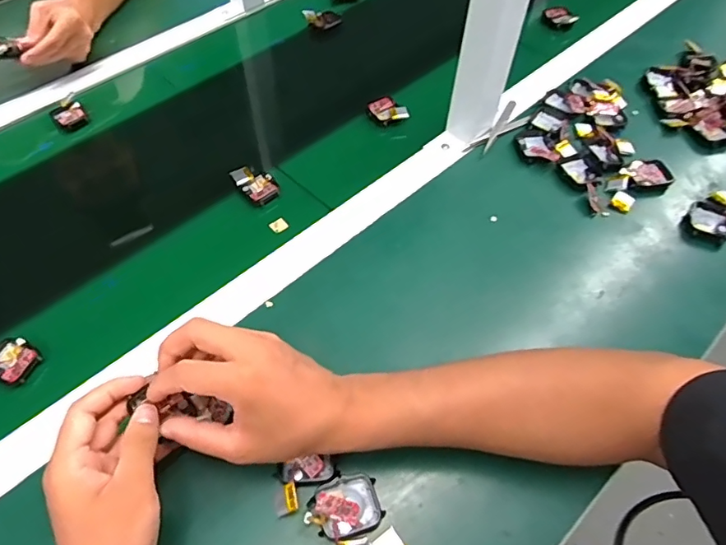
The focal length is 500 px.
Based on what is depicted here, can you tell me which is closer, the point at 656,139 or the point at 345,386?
the point at 345,386

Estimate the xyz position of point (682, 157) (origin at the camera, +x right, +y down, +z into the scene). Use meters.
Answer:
(0.349, -0.126, 0.573)

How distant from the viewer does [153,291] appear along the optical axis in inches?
18.67

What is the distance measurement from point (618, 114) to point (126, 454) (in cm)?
61.0

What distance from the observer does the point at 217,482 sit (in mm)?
365

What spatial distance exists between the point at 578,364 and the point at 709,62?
0.512 meters

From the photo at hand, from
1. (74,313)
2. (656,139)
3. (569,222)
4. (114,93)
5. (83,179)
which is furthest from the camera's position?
(83,179)

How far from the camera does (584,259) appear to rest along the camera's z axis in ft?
1.626

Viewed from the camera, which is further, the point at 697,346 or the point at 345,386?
the point at 697,346

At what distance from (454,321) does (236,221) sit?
244mm

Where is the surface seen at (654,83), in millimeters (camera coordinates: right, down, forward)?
(354, -230, 633)

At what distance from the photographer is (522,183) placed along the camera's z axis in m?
0.548

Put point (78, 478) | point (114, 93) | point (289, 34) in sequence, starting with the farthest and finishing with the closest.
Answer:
point (289, 34)
point (114, 93)
point (78, 478)

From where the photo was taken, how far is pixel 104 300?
0.458 m

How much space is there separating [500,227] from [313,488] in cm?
30.9

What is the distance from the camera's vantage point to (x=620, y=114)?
0.599 metres

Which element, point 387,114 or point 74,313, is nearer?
point 74,313

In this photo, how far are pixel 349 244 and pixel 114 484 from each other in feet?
0.971

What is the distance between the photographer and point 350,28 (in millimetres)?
717

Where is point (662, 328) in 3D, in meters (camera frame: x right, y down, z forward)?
(0.260, 0.049, 0.454)

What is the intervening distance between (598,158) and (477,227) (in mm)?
163

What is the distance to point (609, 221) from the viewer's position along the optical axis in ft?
1.712

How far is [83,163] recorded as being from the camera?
94.4cm
